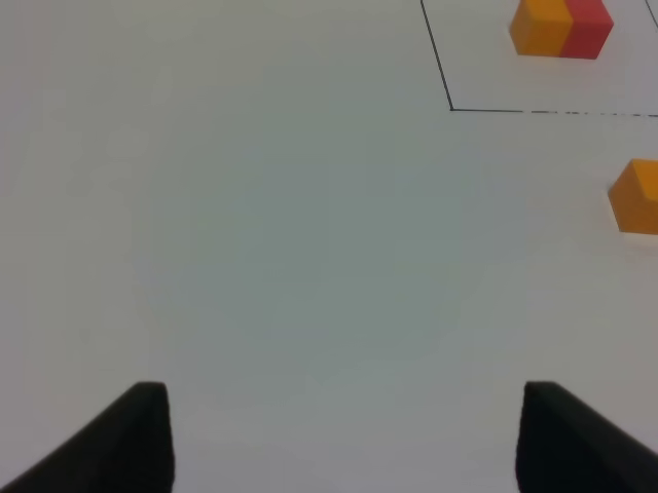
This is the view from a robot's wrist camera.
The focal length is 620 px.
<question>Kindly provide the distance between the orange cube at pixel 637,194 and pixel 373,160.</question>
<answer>19.3 centimetres</answer>
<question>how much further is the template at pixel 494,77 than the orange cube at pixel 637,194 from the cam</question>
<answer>10.9 centimetres</answer>
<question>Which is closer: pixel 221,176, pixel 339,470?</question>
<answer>pixel 339,470</answer>
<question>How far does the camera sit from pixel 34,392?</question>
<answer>34.2 centimetres</answer>
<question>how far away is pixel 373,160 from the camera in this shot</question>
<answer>48.3 centimetres</answer>
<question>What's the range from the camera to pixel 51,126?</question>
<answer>46.5 centimetres</answer>
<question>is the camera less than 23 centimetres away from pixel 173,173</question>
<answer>no</answer>
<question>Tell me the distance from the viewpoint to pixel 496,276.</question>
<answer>42.6 centimetres</answer>
